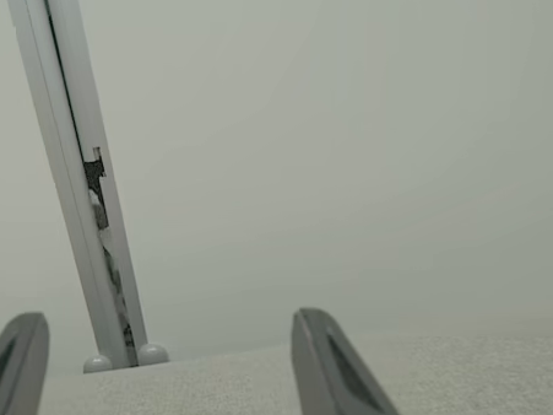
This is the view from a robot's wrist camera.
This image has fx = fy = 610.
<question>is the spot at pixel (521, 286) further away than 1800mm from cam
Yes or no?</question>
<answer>No</answer>
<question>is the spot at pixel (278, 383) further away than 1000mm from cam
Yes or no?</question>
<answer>No</answer>
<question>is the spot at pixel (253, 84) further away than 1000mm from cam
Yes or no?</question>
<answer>No</answer>
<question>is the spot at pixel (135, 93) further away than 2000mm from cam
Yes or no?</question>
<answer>No</answer>
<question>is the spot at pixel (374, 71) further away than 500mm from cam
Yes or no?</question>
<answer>Yes</answer>
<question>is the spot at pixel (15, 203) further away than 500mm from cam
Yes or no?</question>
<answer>Yes</answer>
